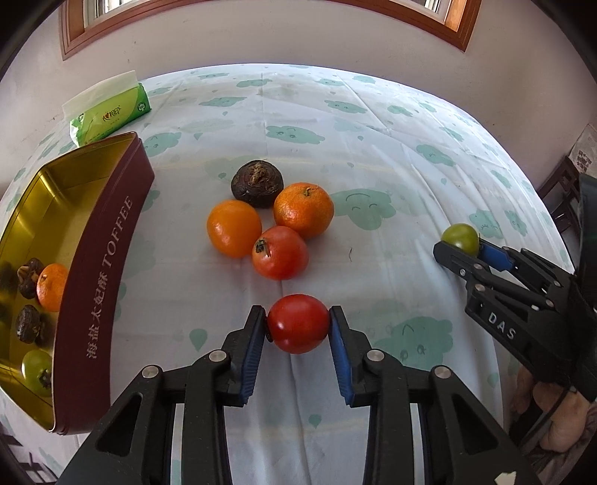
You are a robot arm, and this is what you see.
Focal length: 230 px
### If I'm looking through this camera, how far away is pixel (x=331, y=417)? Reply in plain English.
From the viewpoint of this photo, pixel (x=331, y=417) is 10.7 cm away.

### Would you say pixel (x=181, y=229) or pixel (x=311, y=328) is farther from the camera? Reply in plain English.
Depth comparison of pixel (x=181, y=229) and pixel (x=311, y=328): the farther is pixel (x=181, y=229).

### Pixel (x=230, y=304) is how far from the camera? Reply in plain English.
Looking through the camera, pixel (x=230, y=304) is about 13.6 cm away.

